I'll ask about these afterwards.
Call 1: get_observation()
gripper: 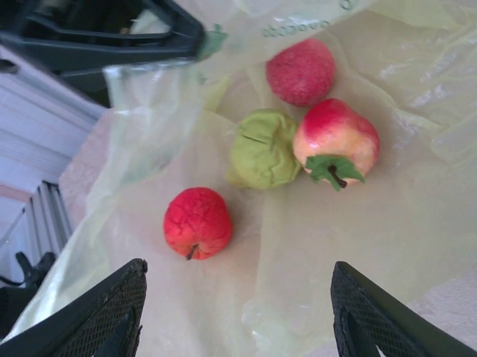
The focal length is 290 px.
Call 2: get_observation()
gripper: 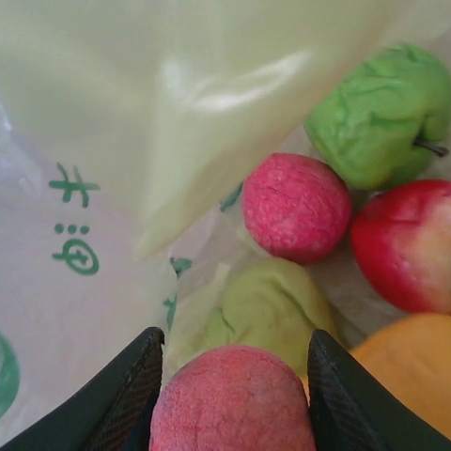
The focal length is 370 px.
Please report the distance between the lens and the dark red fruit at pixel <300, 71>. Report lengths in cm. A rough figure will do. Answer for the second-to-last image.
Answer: 25 cm
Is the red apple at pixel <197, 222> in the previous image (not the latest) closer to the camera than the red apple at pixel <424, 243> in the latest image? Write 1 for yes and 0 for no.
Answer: 0
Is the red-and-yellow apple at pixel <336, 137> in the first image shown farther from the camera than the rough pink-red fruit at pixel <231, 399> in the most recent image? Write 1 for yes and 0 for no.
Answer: 1
